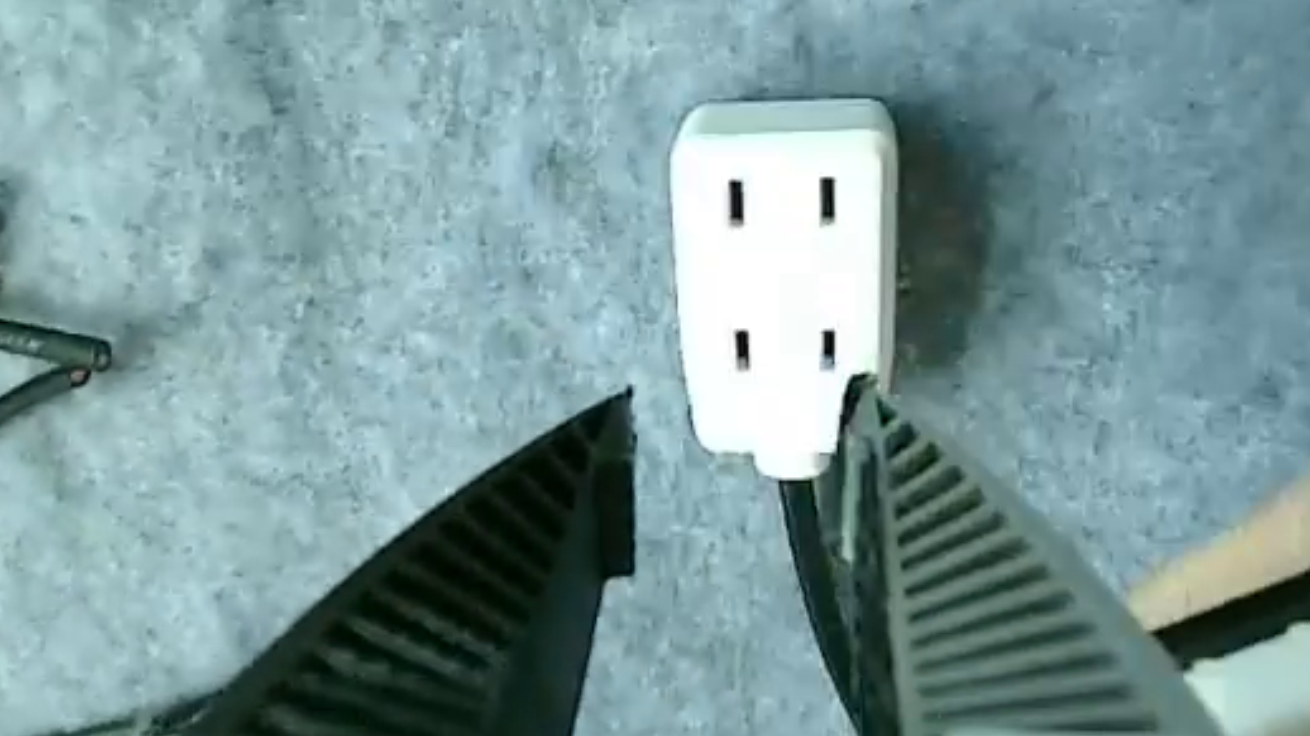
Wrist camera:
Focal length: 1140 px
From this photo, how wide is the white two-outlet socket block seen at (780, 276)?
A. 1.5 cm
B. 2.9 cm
B.
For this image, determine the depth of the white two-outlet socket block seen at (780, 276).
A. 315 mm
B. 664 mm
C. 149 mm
C.
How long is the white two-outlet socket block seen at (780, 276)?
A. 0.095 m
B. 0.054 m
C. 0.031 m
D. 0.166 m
B.
